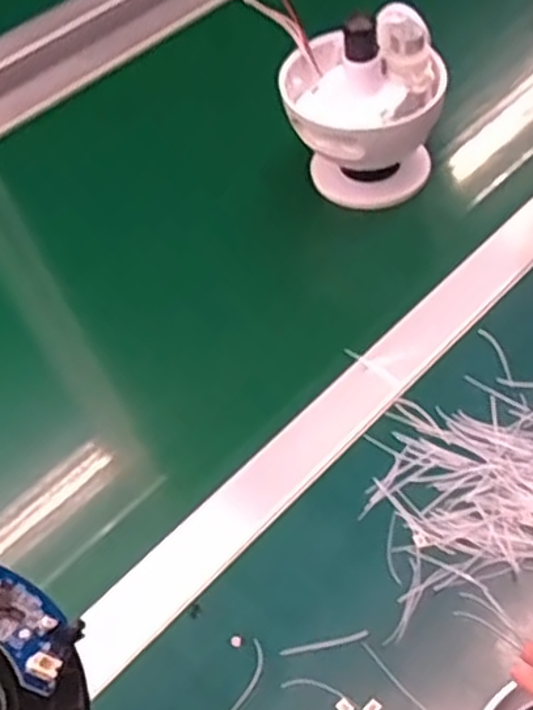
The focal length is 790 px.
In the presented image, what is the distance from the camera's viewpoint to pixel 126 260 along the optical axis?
0.998 m

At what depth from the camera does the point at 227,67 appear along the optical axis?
2.803 feet

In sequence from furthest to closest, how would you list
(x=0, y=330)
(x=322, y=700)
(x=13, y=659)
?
1. (x=0, y=330)
2. (x=322, y=700)
3. (x=13, y=659)

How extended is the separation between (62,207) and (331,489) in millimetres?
617

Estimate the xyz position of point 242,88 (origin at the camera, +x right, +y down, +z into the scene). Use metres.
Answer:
(-0.016, -0.250, 0.856)

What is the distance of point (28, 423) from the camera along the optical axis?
112.2 cm

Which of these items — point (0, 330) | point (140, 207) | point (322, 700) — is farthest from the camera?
point (0, 330)

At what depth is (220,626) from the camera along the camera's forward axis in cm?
41.9

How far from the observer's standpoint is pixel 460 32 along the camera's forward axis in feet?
4.388

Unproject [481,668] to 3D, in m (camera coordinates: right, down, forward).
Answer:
(0.110, 0.161, 0.378)

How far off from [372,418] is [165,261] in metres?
0.535

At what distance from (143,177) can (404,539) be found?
2.012ft

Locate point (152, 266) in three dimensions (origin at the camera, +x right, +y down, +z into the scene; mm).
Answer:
(-125, -94, 993)

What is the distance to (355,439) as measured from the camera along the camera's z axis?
48.9 centimetres

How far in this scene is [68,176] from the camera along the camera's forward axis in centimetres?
96.4

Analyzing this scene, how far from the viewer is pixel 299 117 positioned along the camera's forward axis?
0.605 meters

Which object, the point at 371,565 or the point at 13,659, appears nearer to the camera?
the point at 13,659

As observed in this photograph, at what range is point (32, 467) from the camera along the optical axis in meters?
1.133

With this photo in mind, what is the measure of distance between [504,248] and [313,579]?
307mm

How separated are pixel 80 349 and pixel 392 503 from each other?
59.3 centimetres

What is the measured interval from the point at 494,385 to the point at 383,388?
72 millimetres

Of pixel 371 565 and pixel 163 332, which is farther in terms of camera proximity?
pixel 163 332
